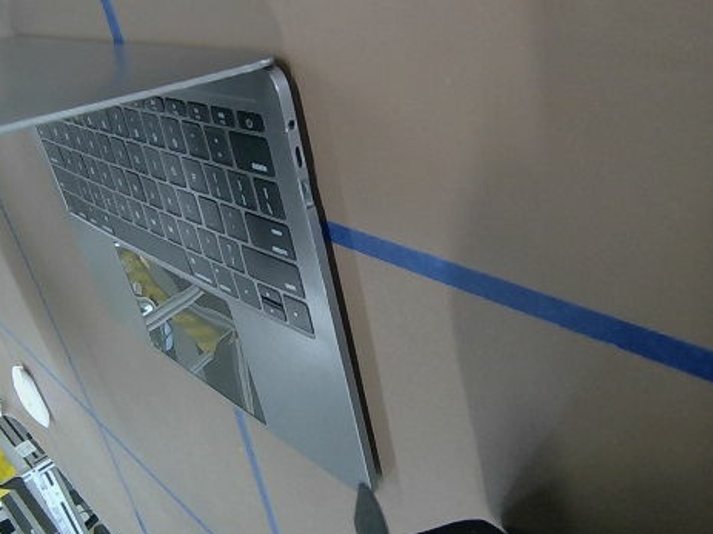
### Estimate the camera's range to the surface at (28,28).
From the viewpoint of this photo, the surface at (28,28) is 42.1 cm away.

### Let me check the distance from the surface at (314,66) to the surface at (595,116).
A string stretched from the surface at (314,66) to the surface at (595,116) would measure 10.4 cm.

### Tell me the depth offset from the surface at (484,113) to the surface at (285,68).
The surface at (285,68) is more remote from the camera than the surface at (484,113) by 5.7 cm.

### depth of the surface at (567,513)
Measured from the camera, the surface at (567,513) is 25.2 cm away.

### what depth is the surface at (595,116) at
From where the picture was taken, the surface at (595,116) is about 17.2 cm away.

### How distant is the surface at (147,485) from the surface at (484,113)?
Measured point to point, the surface at (484,113) and the surface at (147,485) are 71.5 cm apart.

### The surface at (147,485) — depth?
From the look of it, the surface at (147,485) is 79.2 cm from the camera.

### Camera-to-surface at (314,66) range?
The distance from the camera to the surface at (314,66) is 24.0 cm.

